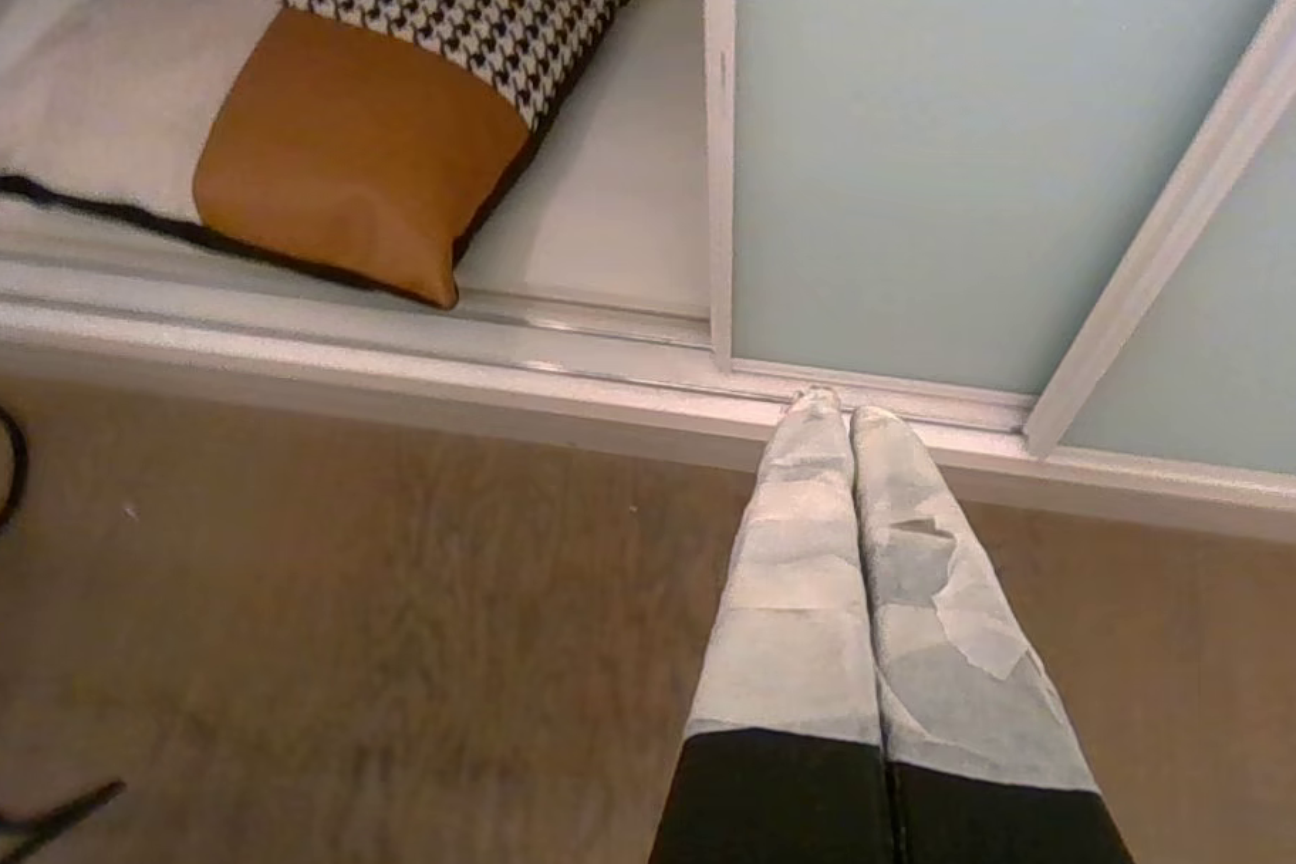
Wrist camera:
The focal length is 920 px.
> Which way should the camera pan to push the rust fabric at pixel (365, 142) further from the centre of the view, right or left?
Options: left | right
right
> If the two vertical halves of the frame changed places, would the cushion at pixel (290, 110) be found to the right of the centre line?
Options: yes | no
yes
> If the robot turns its camera a little to the left, does the cushion at pixel (290, 110) move toward the middle of the view?
Options: no | yes
yes
